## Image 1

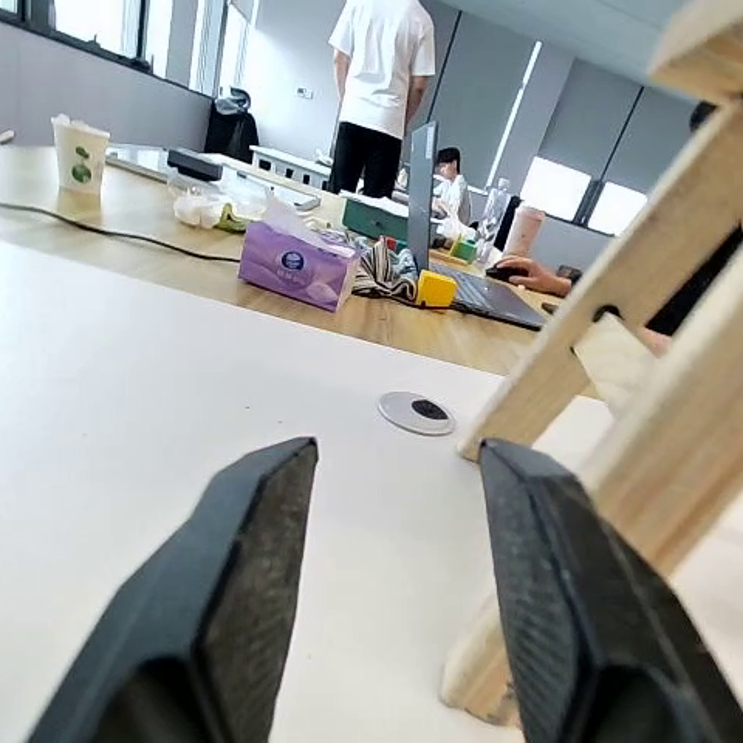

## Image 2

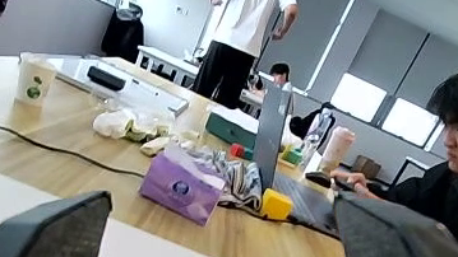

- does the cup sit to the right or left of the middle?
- Left.
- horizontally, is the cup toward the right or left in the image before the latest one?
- Left.
